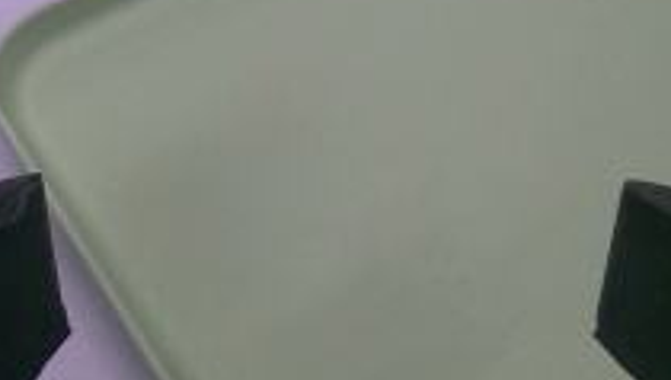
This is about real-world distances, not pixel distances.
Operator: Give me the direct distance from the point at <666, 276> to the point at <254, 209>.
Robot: 13.4 cm.
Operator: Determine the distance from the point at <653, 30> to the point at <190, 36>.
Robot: 16.6 cm.
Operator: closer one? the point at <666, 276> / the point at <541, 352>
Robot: The point at <666, 276>.
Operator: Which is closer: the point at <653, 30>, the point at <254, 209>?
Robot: The point at <254, 209>.
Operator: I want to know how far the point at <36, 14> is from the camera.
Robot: 23.4 cm.
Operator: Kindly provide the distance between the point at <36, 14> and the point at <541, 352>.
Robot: 19.4 cm.
